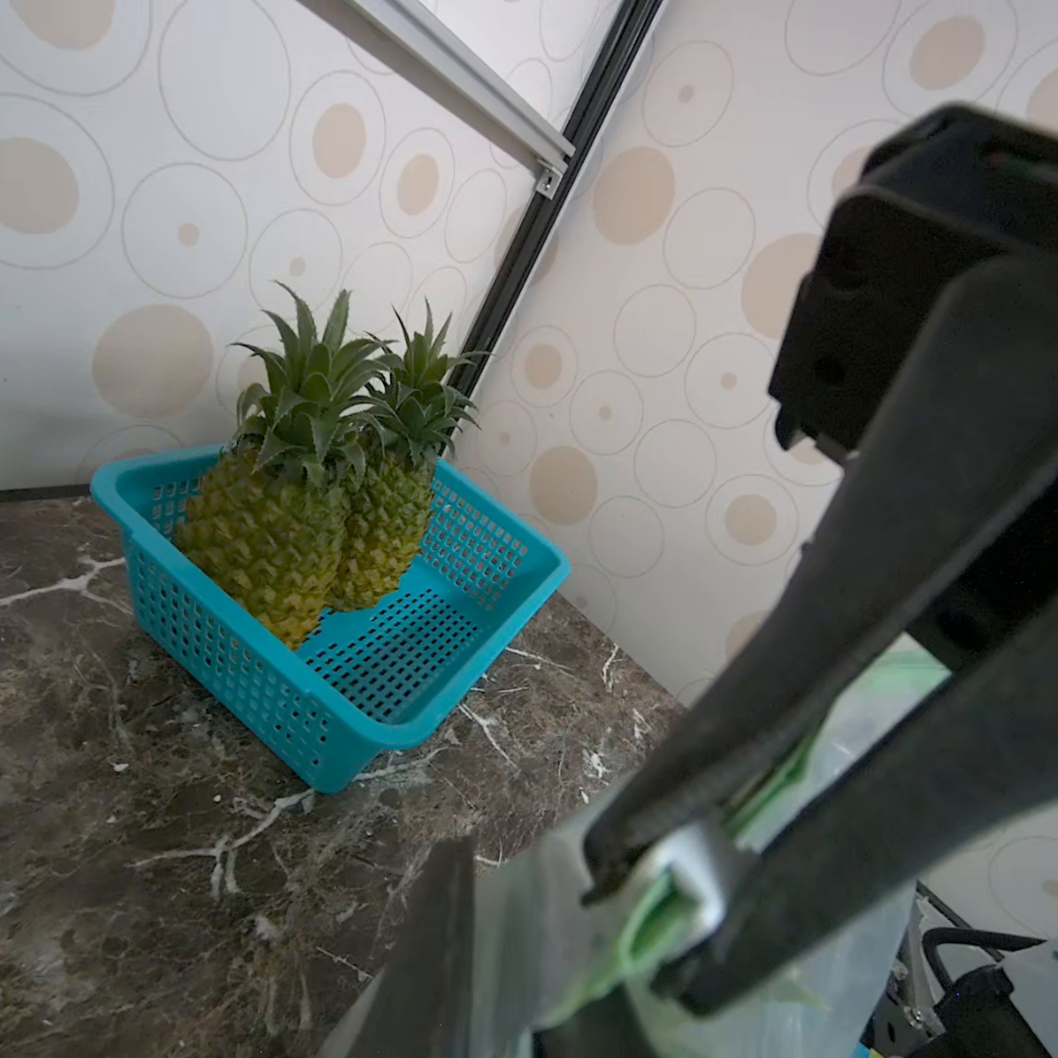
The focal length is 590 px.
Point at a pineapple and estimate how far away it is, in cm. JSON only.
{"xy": [419, 407], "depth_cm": 45.3}
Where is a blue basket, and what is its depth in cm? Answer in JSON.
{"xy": [378, 676], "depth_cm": 50.3}
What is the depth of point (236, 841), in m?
0.347
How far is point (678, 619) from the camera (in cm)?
78.4
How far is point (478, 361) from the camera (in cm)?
86.1
